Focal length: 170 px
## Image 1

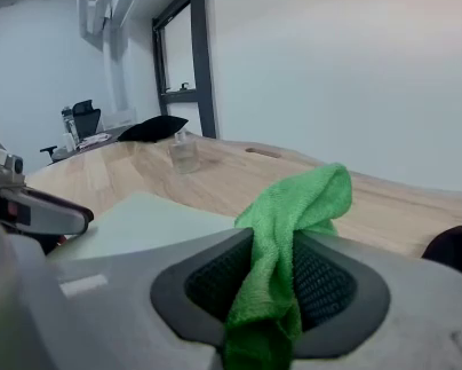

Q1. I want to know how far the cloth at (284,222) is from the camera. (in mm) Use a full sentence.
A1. From the lens, the cloth at (284,222) is about 102 millimetres away.

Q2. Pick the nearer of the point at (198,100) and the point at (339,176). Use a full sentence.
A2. Looking at the point at (198,100) and the point at (339,176), what sits nearer the lens is the point at (339,176).

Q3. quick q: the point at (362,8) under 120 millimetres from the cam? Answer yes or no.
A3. No.

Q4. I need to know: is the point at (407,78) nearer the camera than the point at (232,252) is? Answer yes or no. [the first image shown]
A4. No.

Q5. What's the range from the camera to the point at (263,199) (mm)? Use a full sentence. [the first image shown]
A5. Measured from the camera, the point at (263,199) is 113 millimetres away.

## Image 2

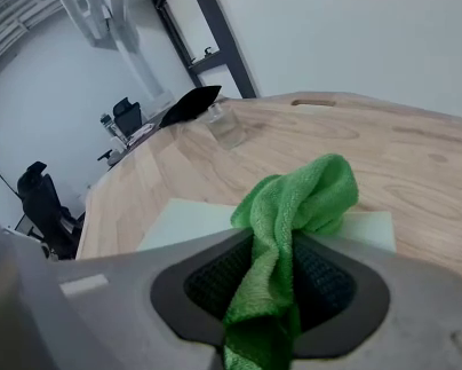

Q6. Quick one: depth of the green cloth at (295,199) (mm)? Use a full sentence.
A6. The distance between the lens and the green cloth at (295,199) is 96 millimetres.

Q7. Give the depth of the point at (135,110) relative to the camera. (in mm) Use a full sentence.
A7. The distance from the camera to the point at (135,110) is 1939 millimetres.

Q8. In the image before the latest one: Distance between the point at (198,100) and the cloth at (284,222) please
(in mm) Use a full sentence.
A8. The real-world distance between the point at (198,100) and the cloth at (284,222) is approximately 1282 millimetres.

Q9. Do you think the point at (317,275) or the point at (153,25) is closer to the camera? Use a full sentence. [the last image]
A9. Out of the point at (317,275) and the point at (153,25), closest to the camera is the point at (317,275).

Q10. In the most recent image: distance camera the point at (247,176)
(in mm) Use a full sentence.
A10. The image puts the point at (247,176) at a depth of 286 millimetres.

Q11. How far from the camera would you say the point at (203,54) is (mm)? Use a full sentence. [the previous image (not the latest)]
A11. The point at (203,54) lies at roughly 991 millimetres from the camera.

